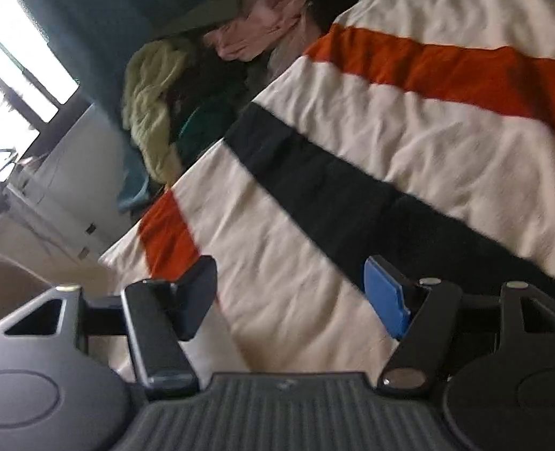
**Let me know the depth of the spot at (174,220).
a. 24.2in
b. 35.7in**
a. 24.2in

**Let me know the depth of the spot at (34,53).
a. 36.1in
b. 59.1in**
b. 59.1in

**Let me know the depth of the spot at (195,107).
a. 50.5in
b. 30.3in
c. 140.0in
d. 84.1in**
a. 50.5in

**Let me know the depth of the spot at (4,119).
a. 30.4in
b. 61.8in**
b. 61.8in

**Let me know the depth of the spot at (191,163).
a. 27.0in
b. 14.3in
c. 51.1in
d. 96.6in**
c. 51.1in

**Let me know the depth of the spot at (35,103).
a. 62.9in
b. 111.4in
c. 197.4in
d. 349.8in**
a. 62.9in

